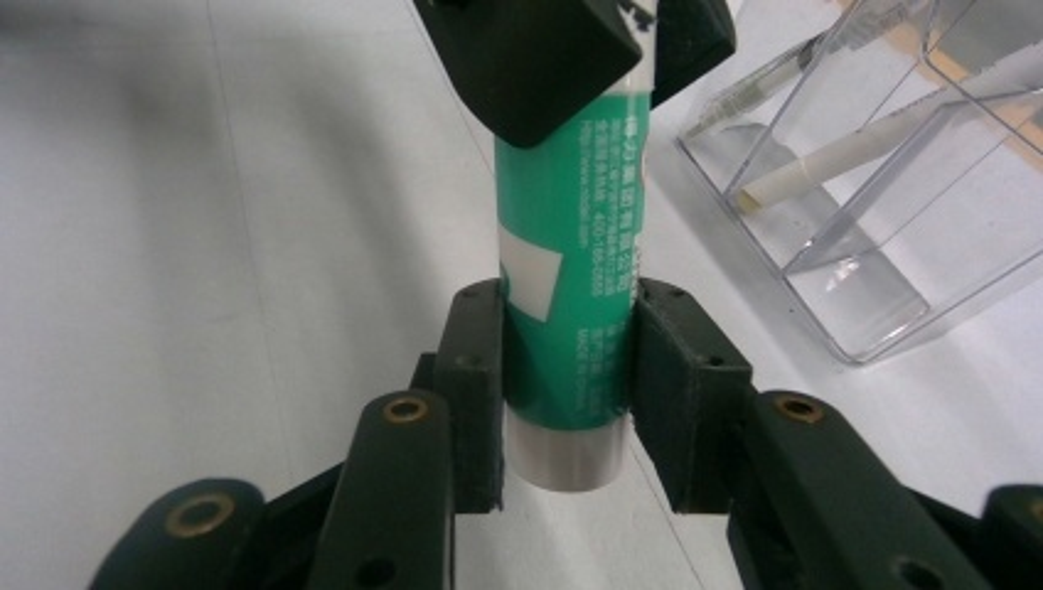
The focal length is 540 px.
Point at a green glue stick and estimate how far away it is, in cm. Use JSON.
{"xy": [569, 180], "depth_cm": 7.9}
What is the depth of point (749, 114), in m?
0.207
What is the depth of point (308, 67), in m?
0.232
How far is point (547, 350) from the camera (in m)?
0.091
